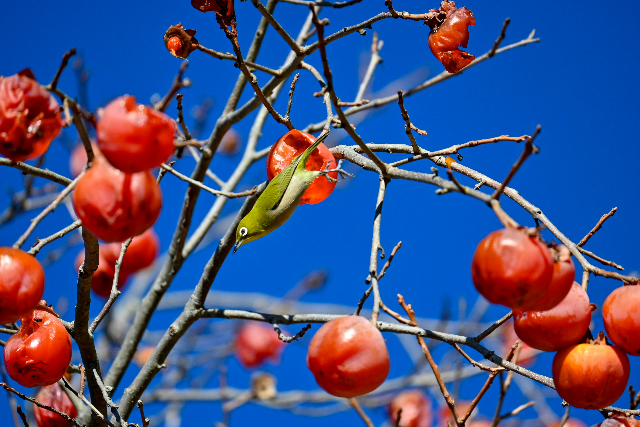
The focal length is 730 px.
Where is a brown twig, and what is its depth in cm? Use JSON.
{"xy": [518, 163], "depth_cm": 48.1}
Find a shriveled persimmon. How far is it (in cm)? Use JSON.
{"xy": [116, 202], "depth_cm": 49.5}
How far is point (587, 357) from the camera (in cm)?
55.3
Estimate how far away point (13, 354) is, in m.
0.597
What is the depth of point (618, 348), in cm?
56.9
